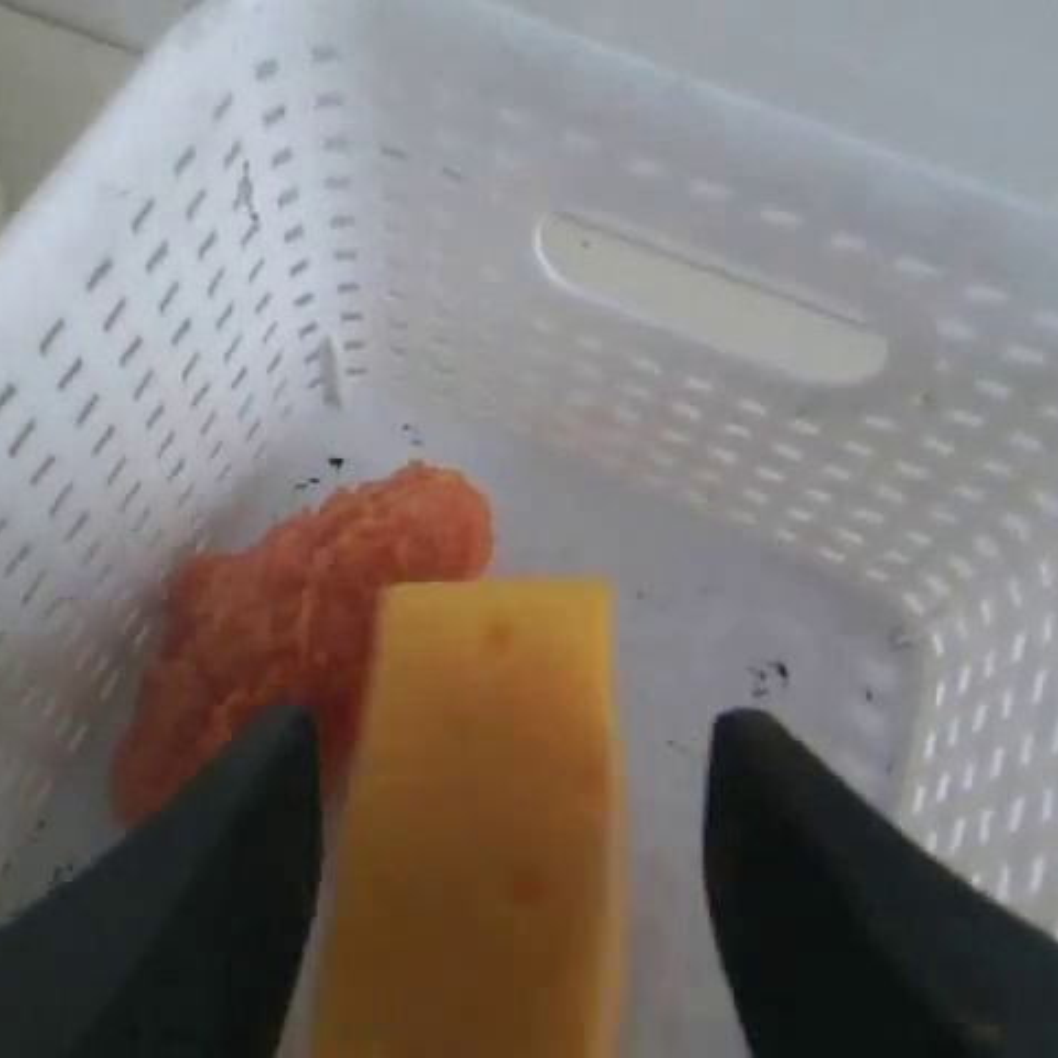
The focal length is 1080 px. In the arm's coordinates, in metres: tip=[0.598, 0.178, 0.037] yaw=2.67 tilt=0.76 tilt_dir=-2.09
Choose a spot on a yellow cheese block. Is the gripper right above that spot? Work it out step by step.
Yellow cheese block: at (481, 860)
Going straight down, the gripper lands at: (523, 790)
Offset right in the picture: about -0.005 m
Offset up in the picture: about -0.007 m
Picture right, in the arm's axes = (cos(yaw), sin(yaw)) = (cos(2.67), sin(2.67)) = (-0.891, 0.454)
Picture up, in the arm's axes = (-sin(yaw), cos(yaw)) = (-0.454, -0.891)
Move = offset right * picture right + offset up * picture up = -0.005 * (-0.891, 0.454) + (-0.007) * (-0.454, -0.891) = (0.008, 0.004) m
Target = tip + move = (0.598, 0.178) + (0.008, 0.004) = (0.606, 0.182) m
Length of the move = sqrt(0.008^2 + 0.004^2) = 0.009 m
Lined up (within 0.02 m)? 0.009 < 0.02, so yes
